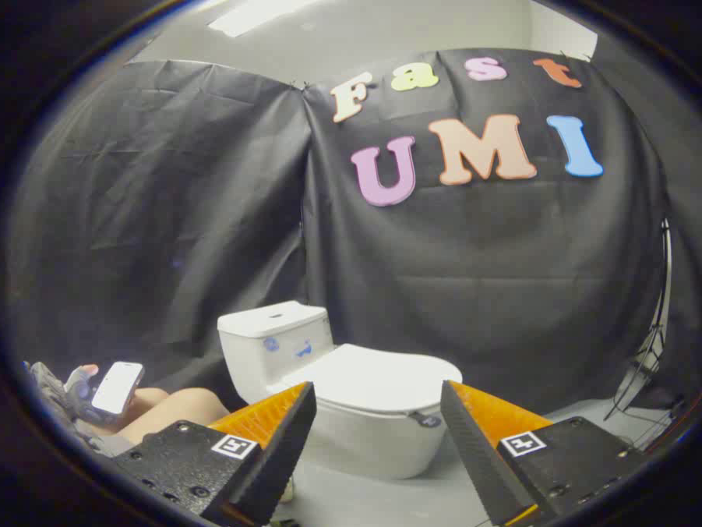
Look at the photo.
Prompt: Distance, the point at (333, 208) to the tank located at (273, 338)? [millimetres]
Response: 674 mm.

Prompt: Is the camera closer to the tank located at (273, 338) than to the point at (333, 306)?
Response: Yes.

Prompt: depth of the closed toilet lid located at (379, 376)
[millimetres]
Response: 625 mm.

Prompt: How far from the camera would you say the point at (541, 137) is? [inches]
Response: 23.3 in.

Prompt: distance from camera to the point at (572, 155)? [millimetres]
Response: 526 mm.

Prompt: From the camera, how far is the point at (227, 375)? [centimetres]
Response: 81.5 cm.

